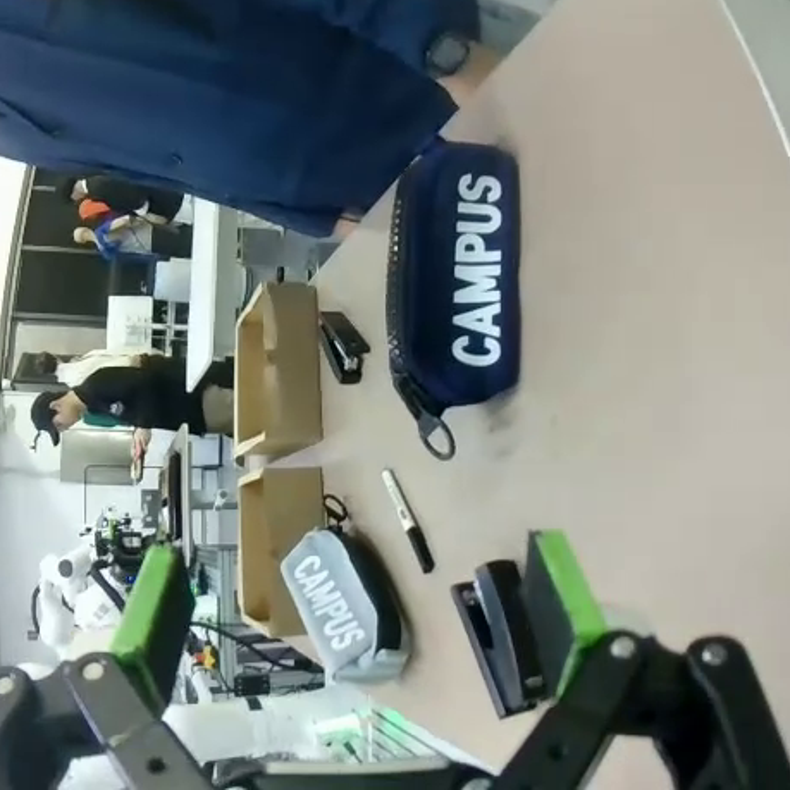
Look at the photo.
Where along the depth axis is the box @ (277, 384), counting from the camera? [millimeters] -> I'd say 872 millimeters.
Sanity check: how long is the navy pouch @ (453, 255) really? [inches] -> I make the navy pouch @ (453, 255) about 10.4 inches.
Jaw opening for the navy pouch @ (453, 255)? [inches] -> I'd put it at 4.0 inches.
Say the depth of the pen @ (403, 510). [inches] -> Somewhere near 24.5 inches.
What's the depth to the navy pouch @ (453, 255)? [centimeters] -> Estimated at 45.6 centimeters.
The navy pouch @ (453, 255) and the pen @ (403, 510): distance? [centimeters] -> Roughly 28.1 centimeters.
